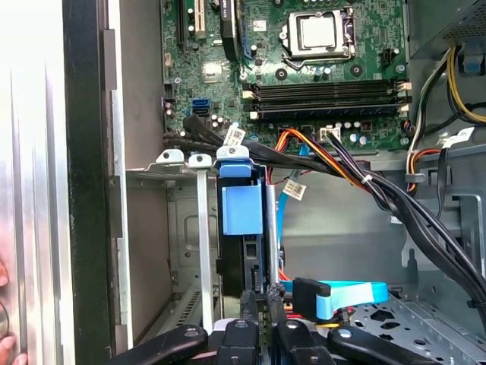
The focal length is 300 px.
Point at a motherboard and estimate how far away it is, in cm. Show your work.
Location: (266, 68)
Edge pixels: (163, 76), (406, 76)
Span in the image = 406 - 163 = 243 px
Real span ≈ 24.5 cm
Depth = focal length · real span / span in the image = 300 · 24.5 / 243 = 30.2 cm
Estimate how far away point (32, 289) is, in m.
0.326
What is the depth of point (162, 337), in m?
0.103
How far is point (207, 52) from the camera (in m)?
0.306
